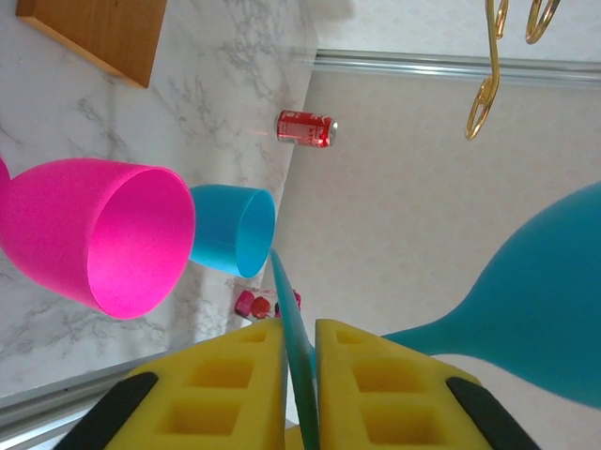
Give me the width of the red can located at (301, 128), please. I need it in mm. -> 61 mm or so.
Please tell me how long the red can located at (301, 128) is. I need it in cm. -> around 12 cm
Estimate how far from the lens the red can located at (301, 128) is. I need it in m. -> The red can located at (301, 128) sits about 0.72 m away.
